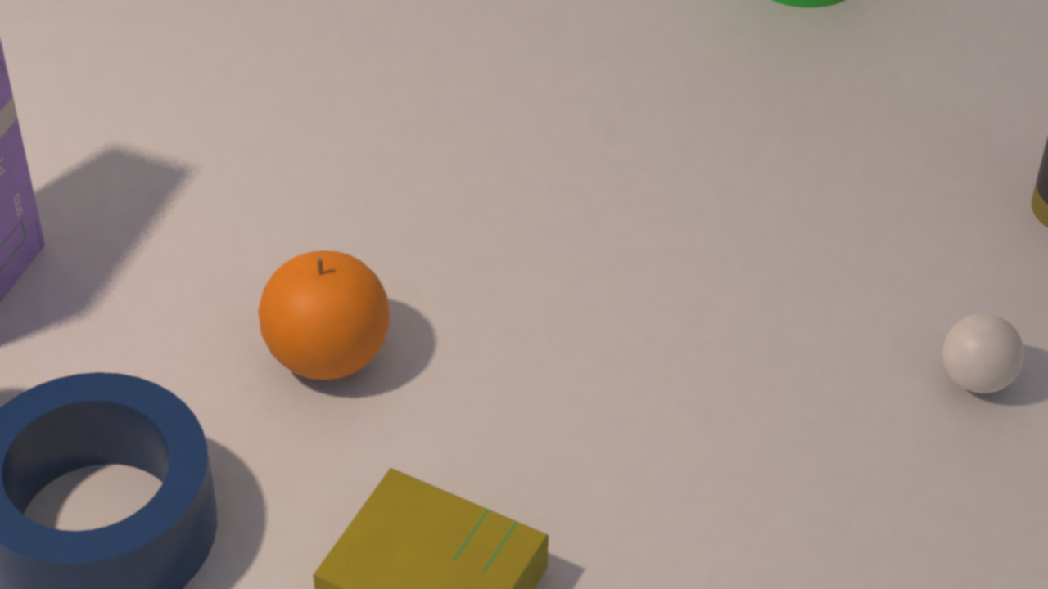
Q: Please tell me whether pixel (965,96) or the ball near (983,352) is farther from the camera.
A: Pixel (965,96).
Q: Estimate the true distance between pixel (474,185) and the ball near (983,352).
A: 296 mm.
Q: Pixel (784,429) is how far from pixel (874,398)?
A: 51 mm.
Q: Judge whether pixel (784,429) lies more than 440 mm away from the camera. Return a boolean.
A: True
Q: Where along the depth axis is pixel (261,322), counting from the camera?
A: 1078 mm.
Q: Taking depth into account, what's the distance between pixel (965,96) and pixel (261,322)?
A: 439 mm.
Q: Please give distance of pixel (322,268) from pixel (399,519).
A: 136 mm.
